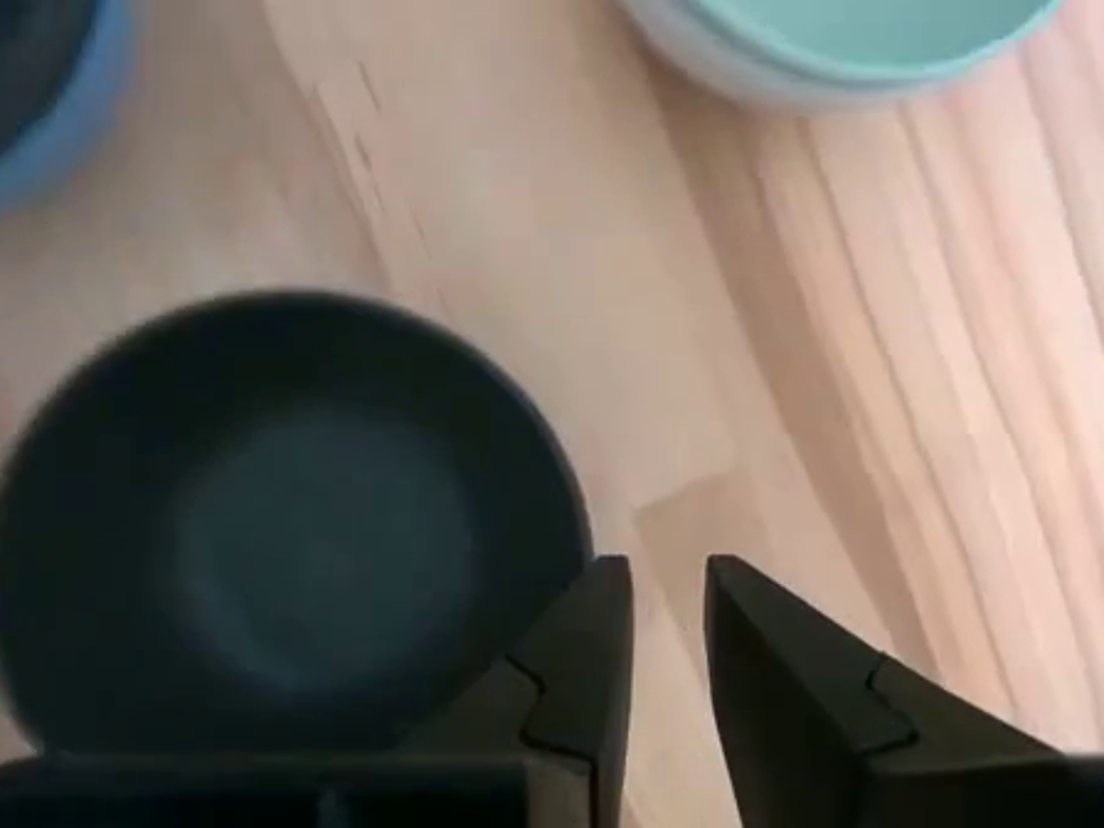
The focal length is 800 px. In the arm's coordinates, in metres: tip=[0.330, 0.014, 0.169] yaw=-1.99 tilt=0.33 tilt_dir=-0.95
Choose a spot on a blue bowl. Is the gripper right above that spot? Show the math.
Blue bowl: at (30, 158)
Spot straight below the gripper: (573, 488)
Gap right in the picture ~ -0.134 m
Gap up in the picture ~ 0.083 m
Picture right, in the arm's axes = (cos(yaw), sin(yaw)) = (cos(-1.99), sin(-1.99)) = (-0.407, -0.913)
Picture up, in the arm's axes = (-sin(yaw), cos(yaw)) = (0.913, -0.407)
Move = gap right * picture right + gap up * picture up = -0.134 * (-0.407, -0.913) + 0.083 * (0.913, -0.407) = (0.130, 0.089) m
Target = tip + move = (0.330, 0.014) + (0.130, 0.089) = (0.460, 0.103) m
Length of the move = sqrt(0.130**2 + 0.089**2) = 0.158 m
Lined up (within 0.02 m)? 0.158 >= 0.02, so no
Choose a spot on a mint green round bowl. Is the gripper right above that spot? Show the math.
Mint green round bowl: at (846, 40)
Spot straight below the gripper: (573, 488)
Gap right in the picture ~ 0.084 m
Gap up in the picture ~ 0.131 m
Picture right, in the arm's axes = (cos(yaw), sin(yaw)) = (cos(-1.99), sin(-1.99)) = (-0.407, -0.913)
Picture up, in the arm's axes = (-sin(yaw), cos(yaw)) = (0.913, -0.407)
Move = gap right * picture right + gap up * picture up = 0.084 * (-0.407, -0.913) + 0.131 * (0.913, -0.407) = (0.085, -0.130) m
Target = tip + move = (0.330, 0.014) + (0.085, -0.130) = (0.415, -0.116) m
Length of the move = sqrt(0.085**2 + (-0.130)**2) = 0.155 m
Lined up (within 0.02 m)? 0.155 >= 0.02, so no
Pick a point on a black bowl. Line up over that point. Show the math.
Black bowl: at (289, 538)
Spot straight below the gripper: (573, 488)
Gap right in the picture ~ -0.085 m
Gap up in the picture ~ -0.021 m
Picture right, in the arm's axes = (cos(yaw), sin(yaw)) = (cos(-1.99), sin(-1.99)) = (-0.407, -0.913)
Picture up, in the arm's axes = (-sin(yaw), cos(yaw)) = (0.913, -0.407)
Move = gap right * picture right + gap up * picture up = -0.085 * (-0.407, -0.913) + (-0.021) * (0.913, -0.407) = (0.015, 0.086) m
Target = tip + move = (0.330, 0.014) + (0.015, 0.086) = (0.345, 0.100) m
Length of the move = sqrt(0.015**2 + 0.086**2) = 0.087 m
Lined up before moving (within 0.02 m)? 0.087 >= 0.02, so no
